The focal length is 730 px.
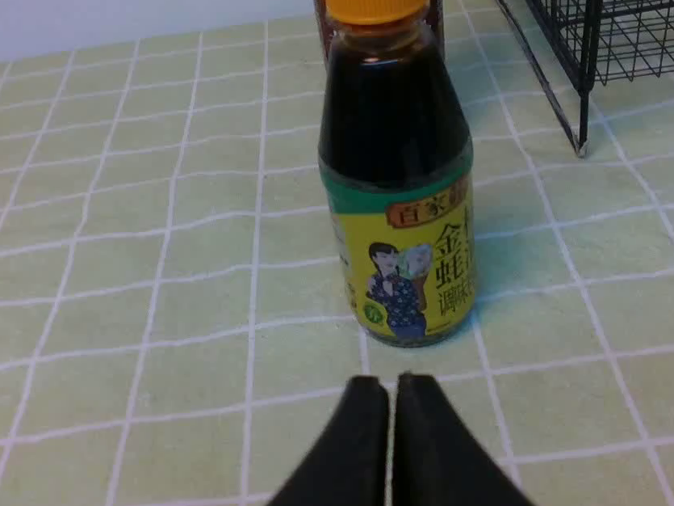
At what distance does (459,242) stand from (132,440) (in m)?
0.148

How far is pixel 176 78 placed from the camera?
50.5 centimetres

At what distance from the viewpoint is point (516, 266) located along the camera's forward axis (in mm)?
325

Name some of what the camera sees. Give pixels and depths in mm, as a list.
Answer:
- short bottle [400, 174]: 238 mm

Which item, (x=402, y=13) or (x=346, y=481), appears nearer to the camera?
(x=346, y=481)

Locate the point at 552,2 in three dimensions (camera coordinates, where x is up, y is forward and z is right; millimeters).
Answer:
(142, 409, 122)

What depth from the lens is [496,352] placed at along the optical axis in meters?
0.292

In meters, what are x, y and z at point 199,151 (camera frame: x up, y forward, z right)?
(0.060, 0.433, -0.080)

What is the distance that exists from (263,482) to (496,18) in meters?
0.367

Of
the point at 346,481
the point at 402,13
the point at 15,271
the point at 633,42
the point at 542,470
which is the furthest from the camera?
the point at 633,42

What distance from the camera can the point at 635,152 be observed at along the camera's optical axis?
1.211 feet

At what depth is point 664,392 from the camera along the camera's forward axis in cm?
26.6

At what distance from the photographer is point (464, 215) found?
0.863 feet

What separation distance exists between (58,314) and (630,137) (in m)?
0.300

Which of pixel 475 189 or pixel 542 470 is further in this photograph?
pixel 475 189

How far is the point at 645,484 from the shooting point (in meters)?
0.242

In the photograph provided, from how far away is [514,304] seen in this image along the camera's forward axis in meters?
0.309

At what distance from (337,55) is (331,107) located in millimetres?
18
